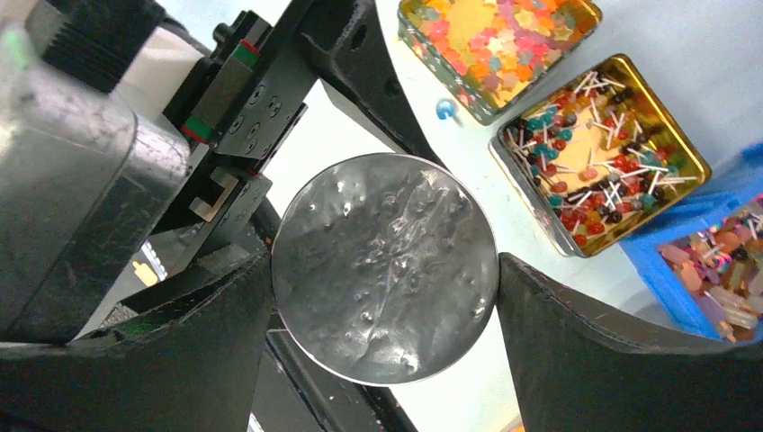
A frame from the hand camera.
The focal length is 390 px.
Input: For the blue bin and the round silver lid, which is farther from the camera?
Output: The blue bin.
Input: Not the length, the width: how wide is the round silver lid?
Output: Approx. 7.5 cm.
